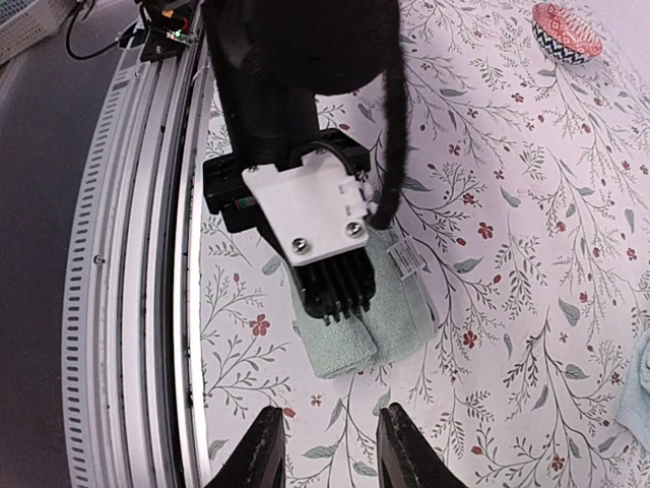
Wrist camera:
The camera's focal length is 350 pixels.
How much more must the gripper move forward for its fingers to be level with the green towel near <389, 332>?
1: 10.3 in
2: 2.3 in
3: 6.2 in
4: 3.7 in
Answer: 3
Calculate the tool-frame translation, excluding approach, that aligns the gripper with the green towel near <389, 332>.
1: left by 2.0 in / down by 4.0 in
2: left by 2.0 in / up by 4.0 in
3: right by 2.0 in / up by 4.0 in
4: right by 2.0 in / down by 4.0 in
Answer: 4
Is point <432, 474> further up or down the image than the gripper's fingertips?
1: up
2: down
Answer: 2
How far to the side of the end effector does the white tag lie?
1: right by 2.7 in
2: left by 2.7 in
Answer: 1
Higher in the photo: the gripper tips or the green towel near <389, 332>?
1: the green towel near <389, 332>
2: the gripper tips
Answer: 1
